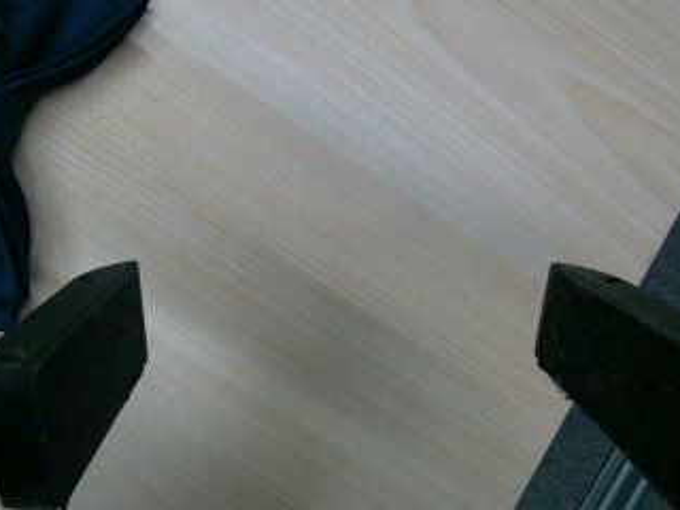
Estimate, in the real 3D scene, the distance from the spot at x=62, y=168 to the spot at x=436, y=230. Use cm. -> Around 12.1cm.
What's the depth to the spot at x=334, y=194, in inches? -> Around 5.9in.
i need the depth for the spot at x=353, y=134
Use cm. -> Around 15.1cm.
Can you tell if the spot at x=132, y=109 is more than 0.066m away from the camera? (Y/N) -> Y.
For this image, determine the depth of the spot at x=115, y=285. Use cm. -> Around 8.0cm.
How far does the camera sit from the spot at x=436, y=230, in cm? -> Around 15.6cm.
